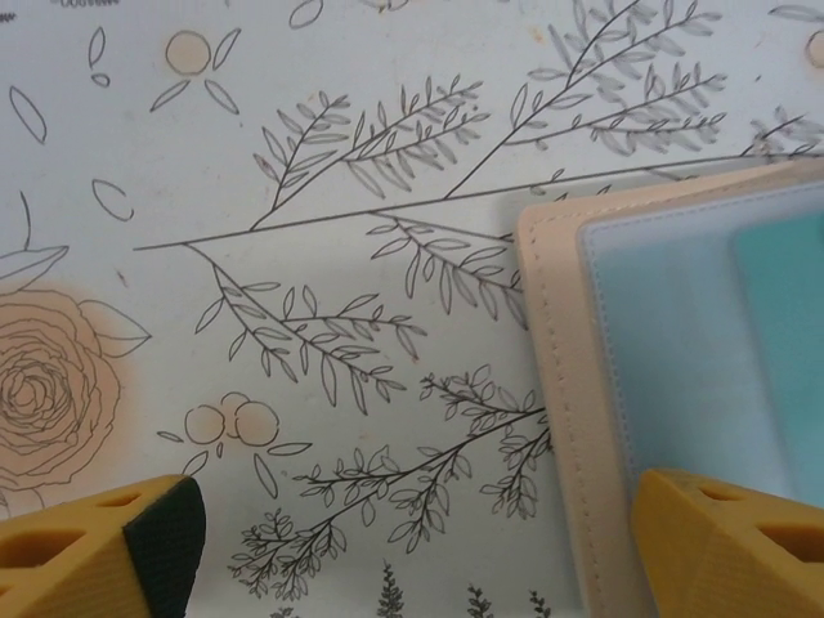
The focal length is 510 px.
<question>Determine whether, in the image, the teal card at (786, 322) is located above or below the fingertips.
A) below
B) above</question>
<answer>B) above</answer>
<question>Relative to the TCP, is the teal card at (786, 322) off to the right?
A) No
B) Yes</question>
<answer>B) Yes</answer>
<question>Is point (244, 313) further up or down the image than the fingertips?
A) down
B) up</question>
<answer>B) up</answer>
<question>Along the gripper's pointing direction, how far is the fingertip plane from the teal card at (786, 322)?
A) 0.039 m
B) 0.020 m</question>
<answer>B) 0.020 m</answer>
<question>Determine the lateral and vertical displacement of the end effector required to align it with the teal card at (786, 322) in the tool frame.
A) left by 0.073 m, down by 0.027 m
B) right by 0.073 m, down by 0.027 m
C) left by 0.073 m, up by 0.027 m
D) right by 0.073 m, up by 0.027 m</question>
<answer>D) right by 0.073 m, up by 0.027 m</answer>
